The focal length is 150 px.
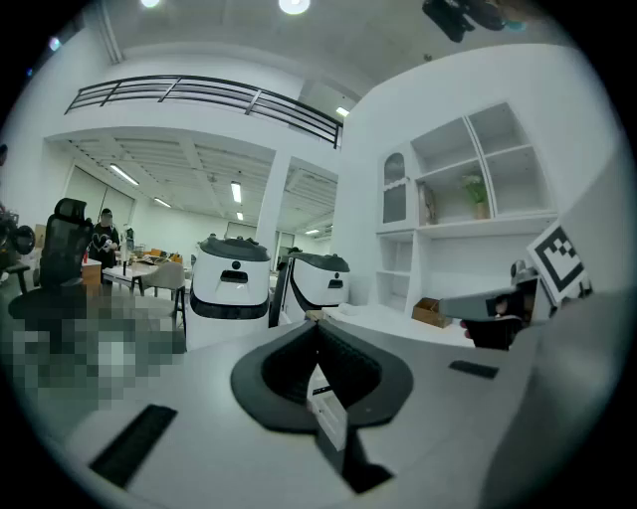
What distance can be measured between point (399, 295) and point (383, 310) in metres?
0.248

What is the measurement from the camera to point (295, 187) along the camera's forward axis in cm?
313.3

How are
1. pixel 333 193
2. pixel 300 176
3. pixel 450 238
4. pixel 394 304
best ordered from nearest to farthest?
pixel 450 238
pixel 394 304
pixel 300 176
pixel 333 193

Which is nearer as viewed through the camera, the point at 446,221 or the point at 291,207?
the point at 446,221

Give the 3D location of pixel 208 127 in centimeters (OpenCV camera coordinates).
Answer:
(-130.3, -149.7, 125.6)

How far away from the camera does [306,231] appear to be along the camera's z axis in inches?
196.54

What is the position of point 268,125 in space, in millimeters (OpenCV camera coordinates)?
(-640, -1670, 1591)

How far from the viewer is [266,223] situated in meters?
1.655

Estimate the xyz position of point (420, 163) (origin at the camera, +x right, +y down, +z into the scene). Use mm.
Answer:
(712, -603, 818)

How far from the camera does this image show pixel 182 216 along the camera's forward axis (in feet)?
12.974

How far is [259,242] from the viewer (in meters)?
1.613

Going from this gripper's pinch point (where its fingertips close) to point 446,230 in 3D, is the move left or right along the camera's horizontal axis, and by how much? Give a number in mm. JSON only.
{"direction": "right", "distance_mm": 666}

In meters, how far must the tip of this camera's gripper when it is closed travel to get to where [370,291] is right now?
0.960

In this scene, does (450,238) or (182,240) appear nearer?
(450,238)

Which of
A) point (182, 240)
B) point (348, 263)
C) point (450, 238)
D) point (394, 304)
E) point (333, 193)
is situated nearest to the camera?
point (450, 238)

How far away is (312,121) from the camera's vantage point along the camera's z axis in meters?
2.102

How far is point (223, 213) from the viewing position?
435.9 centimetres

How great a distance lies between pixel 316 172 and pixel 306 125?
932 millimetres

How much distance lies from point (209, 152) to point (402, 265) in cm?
315.6

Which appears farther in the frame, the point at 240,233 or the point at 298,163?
the point at 240,233

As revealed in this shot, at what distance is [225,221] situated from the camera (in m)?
4.665

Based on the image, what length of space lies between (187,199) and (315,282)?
5.050 m

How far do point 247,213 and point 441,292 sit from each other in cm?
509.0

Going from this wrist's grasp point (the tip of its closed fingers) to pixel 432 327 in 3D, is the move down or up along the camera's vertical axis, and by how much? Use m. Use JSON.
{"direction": "down", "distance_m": 0.320}

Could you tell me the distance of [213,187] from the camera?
10.358 feet

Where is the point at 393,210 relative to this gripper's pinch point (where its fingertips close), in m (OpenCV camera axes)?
(0.486, -0.317, 0.771)

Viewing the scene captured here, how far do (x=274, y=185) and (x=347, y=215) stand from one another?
96.2cm
